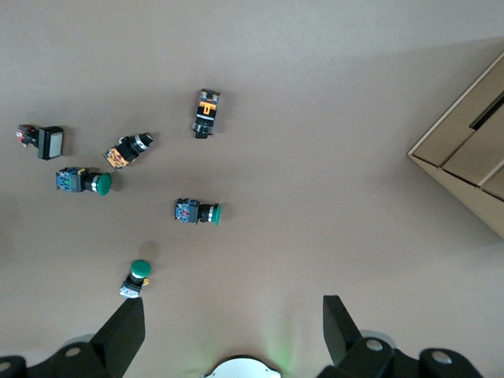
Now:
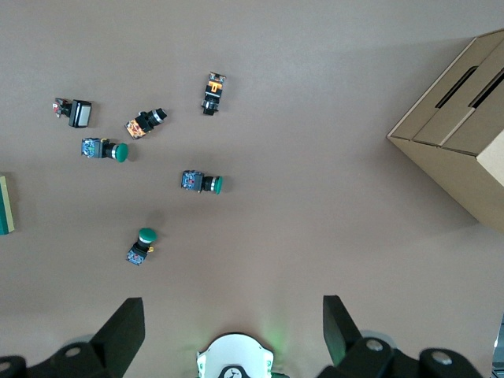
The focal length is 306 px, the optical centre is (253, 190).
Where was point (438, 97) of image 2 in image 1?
[472, 113]
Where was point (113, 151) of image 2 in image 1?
[93, 184]
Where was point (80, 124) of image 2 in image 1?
[52, 155]
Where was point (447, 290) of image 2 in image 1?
[464, 307]
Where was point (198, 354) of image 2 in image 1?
[203, 376]
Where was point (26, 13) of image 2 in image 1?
out of view
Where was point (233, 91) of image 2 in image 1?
[229, 109]
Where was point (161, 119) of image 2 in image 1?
[146, 145]
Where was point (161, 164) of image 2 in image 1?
[150, 193]
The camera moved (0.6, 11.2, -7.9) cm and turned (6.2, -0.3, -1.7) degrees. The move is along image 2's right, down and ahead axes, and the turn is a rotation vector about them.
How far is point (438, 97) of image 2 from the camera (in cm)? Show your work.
In image 1: (472, 113)
Lens distortion: small
With the camera's turn undone = (472, 113) rotated by (-6.2, 0.3, 1.7) degrees = (472, 154)
Disparity in y = 154 - 97 = 57 px
Pixels from centre = 154 - 190 = -36 px
Depth = (focal length * move down - pixels from centre * move ahead) / disparity = (306 * 11.2 - (-36) * (-7.9)) / 57 = (3427.2 - 284.4) / 57 = 3142.8 / 57 = 55.1 cm
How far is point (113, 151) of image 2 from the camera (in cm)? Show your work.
In image 1: (93, 184)
Lens distortion: small
With the camera's turn undone = (93, 184) rotated by (-6.2, 0.3, 1.7) degrees = (94, 212)
Disparity in y = 212 - 151 = 61 px
Pixels from centre = 212 - 190 = 22 px
Depth = (focal length * move down - pixels from centre * move ahead) / disparity = (306 * 11.2 - 22 * (-7.9)) / 61 = (3427.2 - (-173.8)) / 61 = 3601 / 61 = 59.0 cm
